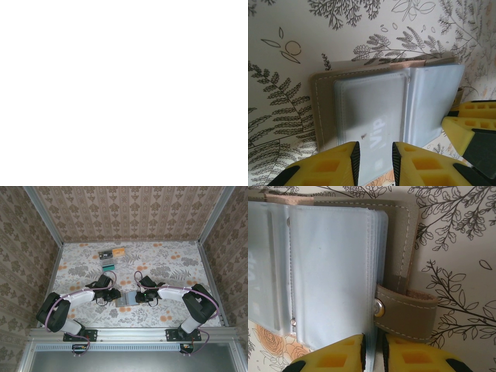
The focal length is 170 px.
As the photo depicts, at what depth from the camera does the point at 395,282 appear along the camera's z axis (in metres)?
0.08

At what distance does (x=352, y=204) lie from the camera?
0.279 feet

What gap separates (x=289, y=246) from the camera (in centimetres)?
10.5

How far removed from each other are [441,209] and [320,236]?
0.198ft

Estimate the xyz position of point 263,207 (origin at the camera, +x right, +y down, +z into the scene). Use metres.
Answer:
(-0.069, -0.046, 0.103)

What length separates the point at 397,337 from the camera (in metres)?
0.08

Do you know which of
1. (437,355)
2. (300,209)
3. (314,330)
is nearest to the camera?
(437,355)

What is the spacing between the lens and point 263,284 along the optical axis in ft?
0.40

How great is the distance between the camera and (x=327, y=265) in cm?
9.0

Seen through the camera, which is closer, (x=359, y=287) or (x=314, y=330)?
(x=359, y=287)

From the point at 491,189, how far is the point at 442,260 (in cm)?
3.1

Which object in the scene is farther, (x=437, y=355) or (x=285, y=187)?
(x=285, y=187)

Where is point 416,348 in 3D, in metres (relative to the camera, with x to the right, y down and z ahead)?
(0.019, 0.030, 0.072)

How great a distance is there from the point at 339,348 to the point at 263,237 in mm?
90

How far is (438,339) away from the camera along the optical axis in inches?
3.29

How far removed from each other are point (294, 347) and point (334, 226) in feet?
0.37

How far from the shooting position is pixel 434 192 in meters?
0.07

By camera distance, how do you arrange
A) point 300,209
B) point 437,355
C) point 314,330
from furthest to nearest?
point 314,330 → point 300,209 → point 437,355

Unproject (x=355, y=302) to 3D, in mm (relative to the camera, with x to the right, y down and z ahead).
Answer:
(-8, 12, 85)

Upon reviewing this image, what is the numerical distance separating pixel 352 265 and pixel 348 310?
0.03m

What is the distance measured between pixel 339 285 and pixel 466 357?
73 mm

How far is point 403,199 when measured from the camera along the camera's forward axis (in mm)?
76
